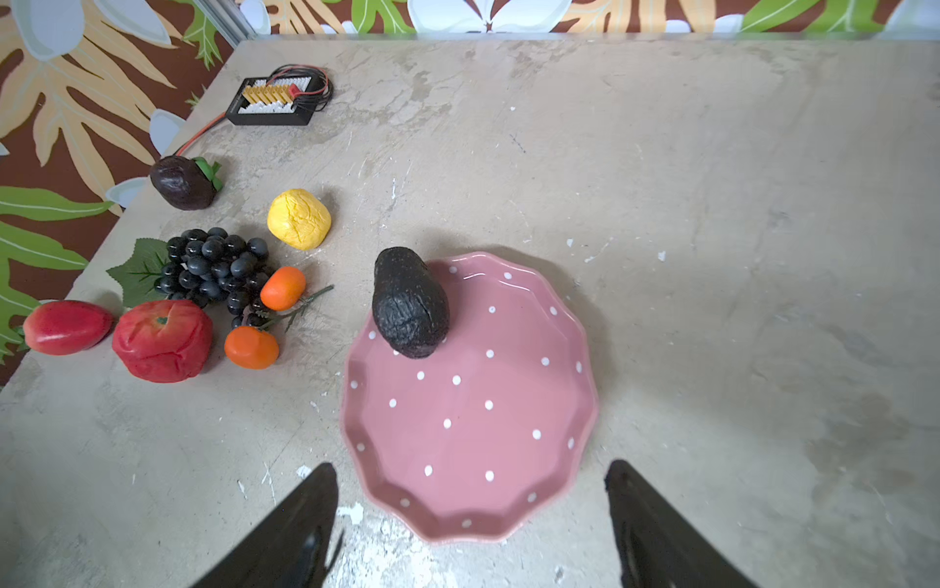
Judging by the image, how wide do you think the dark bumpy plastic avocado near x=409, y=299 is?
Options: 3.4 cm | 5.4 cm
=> 5.4 cm
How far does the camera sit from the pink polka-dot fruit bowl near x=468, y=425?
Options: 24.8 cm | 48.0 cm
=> 24.8 cm
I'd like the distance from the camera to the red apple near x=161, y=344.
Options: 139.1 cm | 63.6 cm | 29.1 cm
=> 29.1 cm
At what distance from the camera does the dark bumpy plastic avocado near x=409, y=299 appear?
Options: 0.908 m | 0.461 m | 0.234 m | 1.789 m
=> 0.234 m
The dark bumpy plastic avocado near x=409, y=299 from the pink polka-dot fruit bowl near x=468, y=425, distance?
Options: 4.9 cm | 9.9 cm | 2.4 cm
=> 9.9 cm
